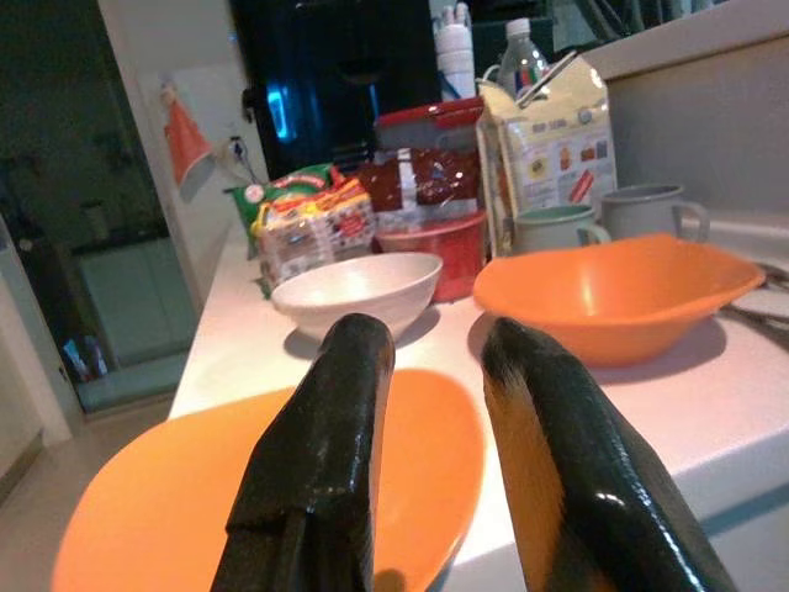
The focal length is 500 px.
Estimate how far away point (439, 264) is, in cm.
46.2
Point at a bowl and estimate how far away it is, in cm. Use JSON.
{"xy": [363, 284], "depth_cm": 51.8}
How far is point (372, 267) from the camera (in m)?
0.52
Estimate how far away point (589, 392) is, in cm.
7.0
